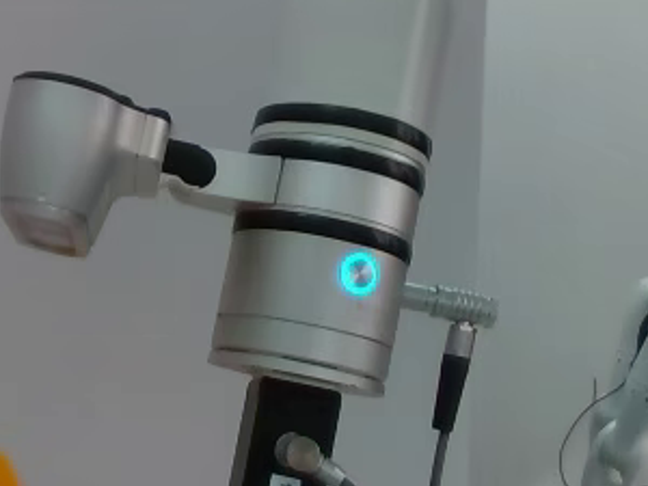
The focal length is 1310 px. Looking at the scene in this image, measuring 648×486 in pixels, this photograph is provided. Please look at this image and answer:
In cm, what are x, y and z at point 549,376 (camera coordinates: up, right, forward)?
(-24.2, 40.2, 242.9)

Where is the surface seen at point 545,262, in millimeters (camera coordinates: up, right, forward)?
(-36, 391, 2413)

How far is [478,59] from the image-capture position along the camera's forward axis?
79.3cm

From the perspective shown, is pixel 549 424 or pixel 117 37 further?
pixel 549 424

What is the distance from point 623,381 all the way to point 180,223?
1.235 meters

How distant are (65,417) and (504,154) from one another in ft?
5.500

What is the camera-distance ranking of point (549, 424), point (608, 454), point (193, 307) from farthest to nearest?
point (549, 424)
point (608, 454)
point (193, 307)

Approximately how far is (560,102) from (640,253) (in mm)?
299

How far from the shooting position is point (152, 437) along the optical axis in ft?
2.678

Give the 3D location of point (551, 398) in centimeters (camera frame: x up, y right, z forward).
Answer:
(-28.1, 40.7, 243.1)

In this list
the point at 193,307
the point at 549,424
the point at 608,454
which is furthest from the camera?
the point at 549,424

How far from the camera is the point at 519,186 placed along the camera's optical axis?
7.901 ft

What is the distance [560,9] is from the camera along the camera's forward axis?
2.384 m

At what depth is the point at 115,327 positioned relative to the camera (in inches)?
32.26

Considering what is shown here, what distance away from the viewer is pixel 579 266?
7.895ft

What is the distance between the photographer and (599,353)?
2.413m

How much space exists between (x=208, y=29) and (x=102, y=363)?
0.719ft

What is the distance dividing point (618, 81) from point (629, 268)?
32.8 centimetres

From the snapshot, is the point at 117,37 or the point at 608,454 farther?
the point at 608,454

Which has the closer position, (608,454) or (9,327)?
(9,327)

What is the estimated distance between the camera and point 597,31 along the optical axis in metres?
2.379

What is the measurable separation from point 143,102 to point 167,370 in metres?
0.168

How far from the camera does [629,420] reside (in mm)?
1864
